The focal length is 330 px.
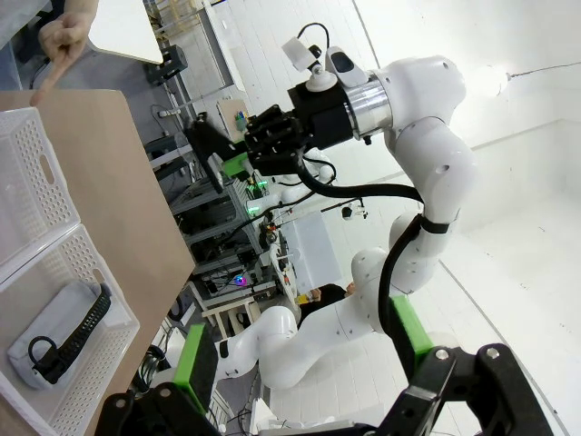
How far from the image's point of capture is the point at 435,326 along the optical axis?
329.6 centimetres

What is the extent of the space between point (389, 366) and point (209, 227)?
2263 mm

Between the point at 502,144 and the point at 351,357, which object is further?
the point at 502,144

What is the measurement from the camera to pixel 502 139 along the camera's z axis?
3.996 metres

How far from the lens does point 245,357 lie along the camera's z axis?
0.817 meters

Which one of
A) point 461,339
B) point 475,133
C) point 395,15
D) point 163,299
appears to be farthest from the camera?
point 475,133

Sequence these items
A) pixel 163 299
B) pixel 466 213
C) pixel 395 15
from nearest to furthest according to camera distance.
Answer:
pixel 163 299, pixel 395 15, pixel 466 213

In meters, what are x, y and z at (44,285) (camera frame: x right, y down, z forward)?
(-0.394, 0.100, 0.415)

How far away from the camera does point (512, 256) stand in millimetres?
3630

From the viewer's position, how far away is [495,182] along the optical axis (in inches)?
168.08

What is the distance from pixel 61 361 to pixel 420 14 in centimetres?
457.9

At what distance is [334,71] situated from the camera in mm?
389

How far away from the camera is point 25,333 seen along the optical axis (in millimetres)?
341

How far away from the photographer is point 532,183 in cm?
422.6

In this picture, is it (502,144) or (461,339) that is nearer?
(461,339)

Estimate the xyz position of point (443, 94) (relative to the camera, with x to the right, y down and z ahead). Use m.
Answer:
(0.203, -0.173, 0.389)

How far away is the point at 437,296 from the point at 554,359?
1.745 meters

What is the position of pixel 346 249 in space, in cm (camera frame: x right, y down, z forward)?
(74.9, 36.5, 451.5)

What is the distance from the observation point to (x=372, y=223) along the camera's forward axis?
4.377 meters

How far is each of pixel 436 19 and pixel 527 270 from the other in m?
3.344

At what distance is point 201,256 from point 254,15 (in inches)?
114.64

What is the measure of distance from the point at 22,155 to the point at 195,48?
3.608 metres

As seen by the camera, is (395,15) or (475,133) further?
(475,133)
